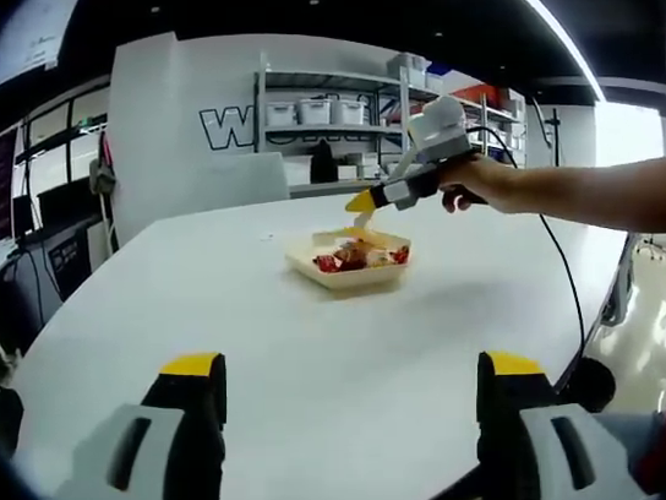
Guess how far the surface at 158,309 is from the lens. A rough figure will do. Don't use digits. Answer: Thirty-one centimetres
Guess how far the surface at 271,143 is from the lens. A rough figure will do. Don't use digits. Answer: Two hundred sixty-one centimetres
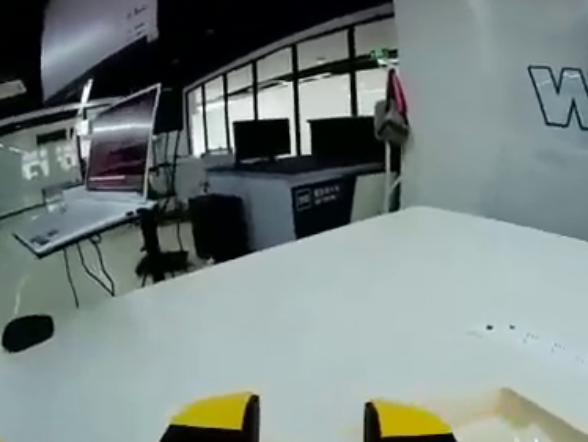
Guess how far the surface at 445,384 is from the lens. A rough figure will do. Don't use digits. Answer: Twenty-eight centimetres
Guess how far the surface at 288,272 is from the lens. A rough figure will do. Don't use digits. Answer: Fifty-nine centimetres
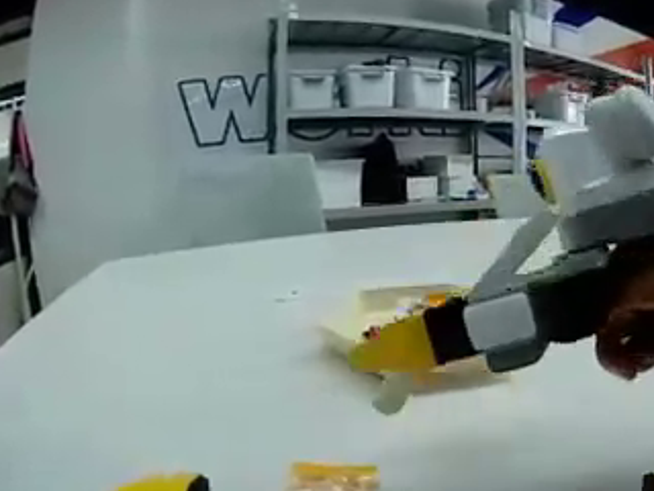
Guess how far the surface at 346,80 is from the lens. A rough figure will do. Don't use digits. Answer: Two hundred thirty-four centimetres
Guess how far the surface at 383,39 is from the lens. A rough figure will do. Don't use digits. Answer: Two hundred seventy-one centimetres
